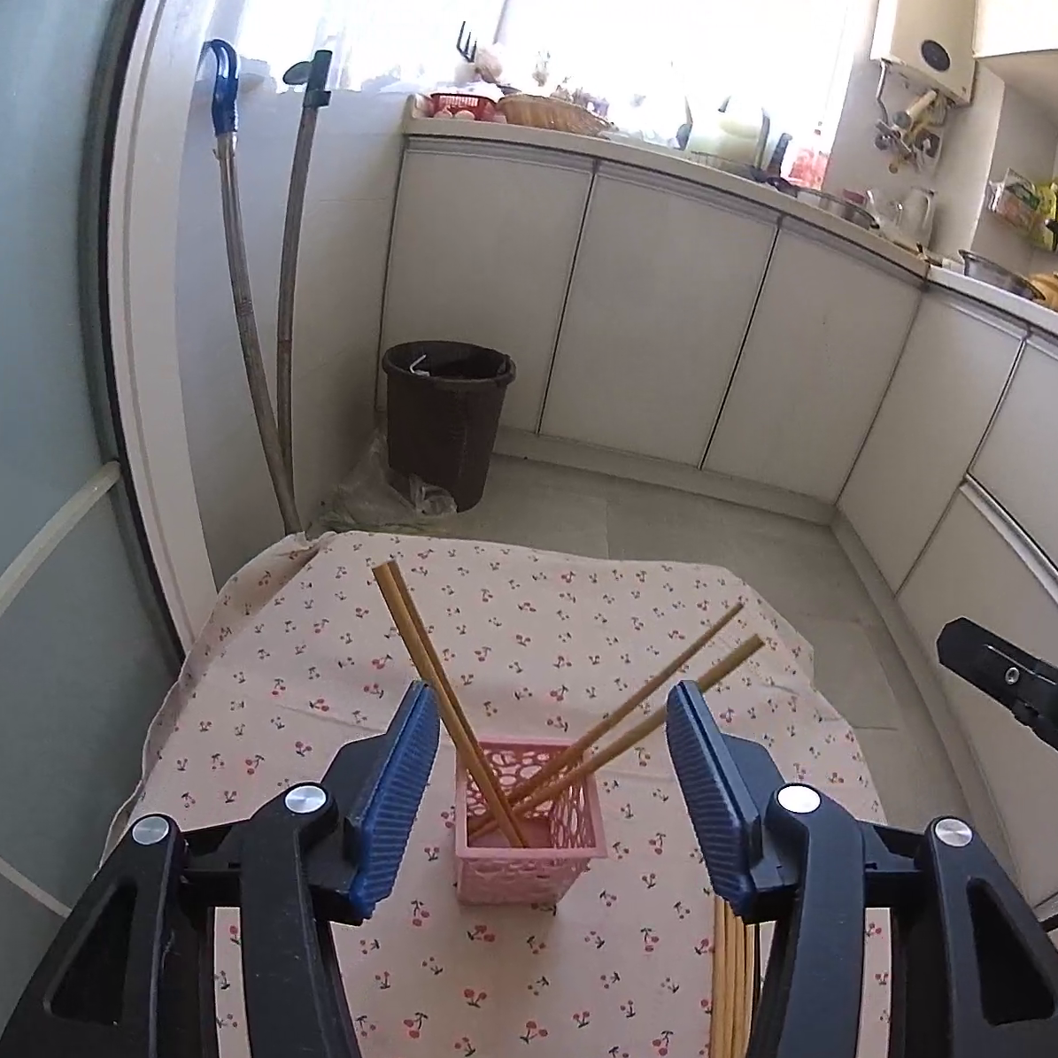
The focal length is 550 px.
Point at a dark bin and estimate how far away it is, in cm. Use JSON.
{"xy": [445, 388], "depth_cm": 90.5}
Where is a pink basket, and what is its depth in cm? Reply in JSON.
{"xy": [563, 827], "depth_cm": 30.9}
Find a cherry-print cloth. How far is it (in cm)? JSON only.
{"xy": [490, 1015], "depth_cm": 23.9}
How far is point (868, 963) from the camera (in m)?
0.279
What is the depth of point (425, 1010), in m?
0.233
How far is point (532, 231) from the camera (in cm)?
97.4
